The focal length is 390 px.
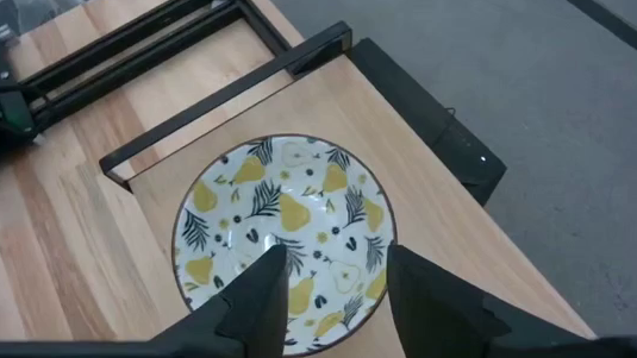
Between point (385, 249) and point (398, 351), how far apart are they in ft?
0.229

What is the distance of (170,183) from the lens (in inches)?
11.03

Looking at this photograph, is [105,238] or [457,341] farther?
[105,238]

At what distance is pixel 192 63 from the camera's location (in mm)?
513

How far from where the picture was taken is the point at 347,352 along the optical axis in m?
0.228

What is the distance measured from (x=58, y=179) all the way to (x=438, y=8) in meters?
1.640

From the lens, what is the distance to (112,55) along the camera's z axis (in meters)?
0.520

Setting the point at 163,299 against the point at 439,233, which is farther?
the point at 163,299

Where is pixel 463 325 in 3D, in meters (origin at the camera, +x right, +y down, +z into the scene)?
(0.024, 0.025, 0.066)

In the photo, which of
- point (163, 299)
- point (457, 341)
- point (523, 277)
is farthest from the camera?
point (163, 299)

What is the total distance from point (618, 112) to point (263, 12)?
144.9cm

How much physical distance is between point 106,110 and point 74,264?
20.2cm

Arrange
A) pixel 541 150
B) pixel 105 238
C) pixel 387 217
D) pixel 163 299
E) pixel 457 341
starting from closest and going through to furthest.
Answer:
pixel 457 341
pixel 387 217
pixel 163 299
pixel 105 238
pixel 541 150

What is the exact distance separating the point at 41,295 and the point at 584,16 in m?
1.980

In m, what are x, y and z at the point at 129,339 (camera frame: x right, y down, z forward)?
(-0.192, 0.163, 0.377)

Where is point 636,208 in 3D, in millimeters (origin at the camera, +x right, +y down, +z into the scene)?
(1018, 96, 1276)

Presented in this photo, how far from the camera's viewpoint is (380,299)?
0.629 ft

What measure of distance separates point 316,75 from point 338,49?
26 millimetres

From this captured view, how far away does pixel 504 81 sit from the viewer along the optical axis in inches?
59.37

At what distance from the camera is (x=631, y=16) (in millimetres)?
1589

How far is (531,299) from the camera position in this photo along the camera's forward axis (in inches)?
9.26

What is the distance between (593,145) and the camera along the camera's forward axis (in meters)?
1.376

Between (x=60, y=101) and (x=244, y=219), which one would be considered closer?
(x=244, y=219)
